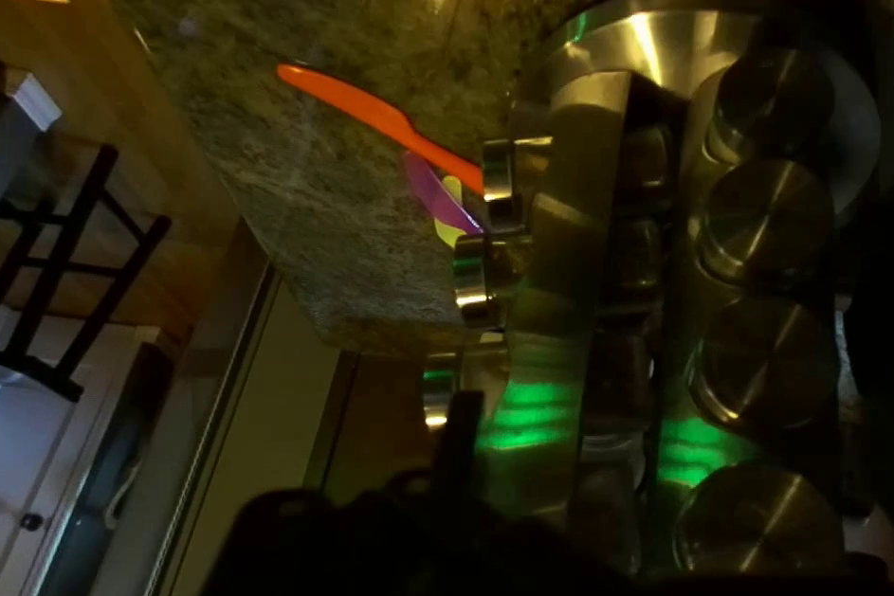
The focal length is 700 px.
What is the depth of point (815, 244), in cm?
24.6
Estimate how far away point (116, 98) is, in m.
1.830
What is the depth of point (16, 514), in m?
2.874
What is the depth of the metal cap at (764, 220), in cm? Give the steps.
Physical size ≈ 4.6 cm
Edges: (702, 220), (832, 220)
Apparent size = 832 - 702 = 130 px
Depth = focal length * physical size / apparent size = 700 * 4.6 / 130 = 24.8 cm
